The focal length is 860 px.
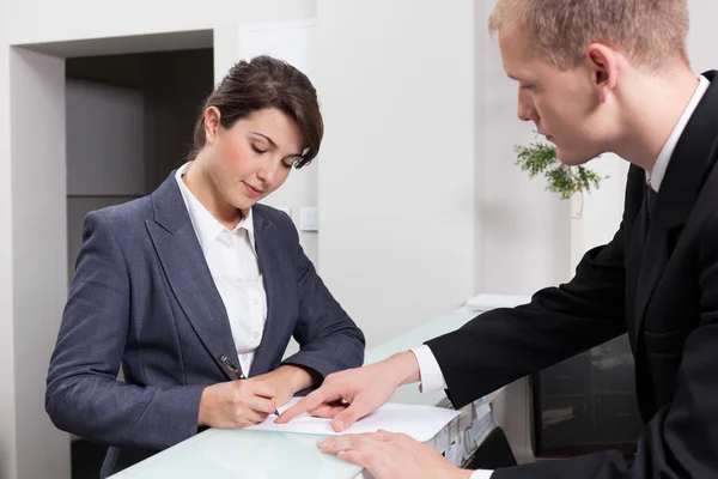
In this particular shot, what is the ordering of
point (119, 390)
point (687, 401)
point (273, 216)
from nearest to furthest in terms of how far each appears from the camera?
point (687, 401) < point (119, 390) < point (273, 216)

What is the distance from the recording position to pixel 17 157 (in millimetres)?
4117

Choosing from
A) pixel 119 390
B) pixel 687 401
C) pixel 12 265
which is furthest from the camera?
pixel 12 265

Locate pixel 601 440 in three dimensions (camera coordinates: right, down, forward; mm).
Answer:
(850, 703, 3008)

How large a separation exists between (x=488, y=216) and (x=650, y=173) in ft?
7.56

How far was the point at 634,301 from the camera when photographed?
130 centimetres

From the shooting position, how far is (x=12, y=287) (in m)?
4.07

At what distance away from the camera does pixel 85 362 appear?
1466 mm

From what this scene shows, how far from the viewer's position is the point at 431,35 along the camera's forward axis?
331 centimetres

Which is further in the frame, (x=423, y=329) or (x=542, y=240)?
(x=542, y=240)

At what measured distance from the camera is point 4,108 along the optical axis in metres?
4.07

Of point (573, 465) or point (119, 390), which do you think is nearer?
point (573, 465)

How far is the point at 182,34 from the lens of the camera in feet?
12.6

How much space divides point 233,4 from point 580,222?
174 centimetres

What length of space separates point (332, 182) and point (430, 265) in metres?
0.52

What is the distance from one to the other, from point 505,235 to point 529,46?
8.07ft

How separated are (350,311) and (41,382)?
176 cm

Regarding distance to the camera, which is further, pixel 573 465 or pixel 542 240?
pixel 542 240

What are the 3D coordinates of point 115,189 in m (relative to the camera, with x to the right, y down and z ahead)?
(-1.63, -0.33, 5.73)

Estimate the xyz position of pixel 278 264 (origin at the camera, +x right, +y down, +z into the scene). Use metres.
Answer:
(-0.17, 0.05, 1.82)

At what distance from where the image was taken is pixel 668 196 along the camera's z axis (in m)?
1.14

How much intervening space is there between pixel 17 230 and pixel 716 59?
3197mm

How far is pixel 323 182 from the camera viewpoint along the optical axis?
3.46 m
